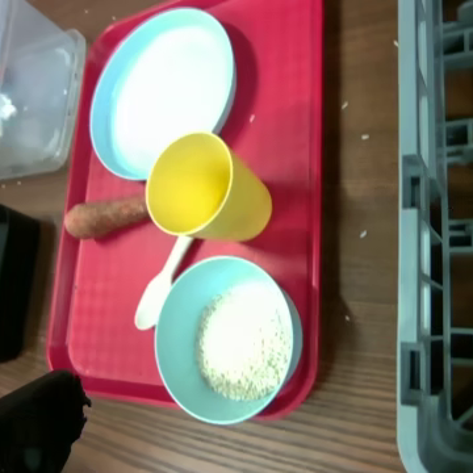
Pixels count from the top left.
Determine whether the red tray near x=96, y=347 must move left or right to become horizontally centred in the image. right
Is the red tray near x=96, y=347 found to the left or right of the grey rack near x=444, y=46 in this wrist-cam image? left
Up or down in the image: which way must the grey rack near x=444, y=46 move to reach the red tray near x=96, y=347? down
Assuming the gripper stays put, which way should the yellow cup be moved to align with it? Answer left or right. right
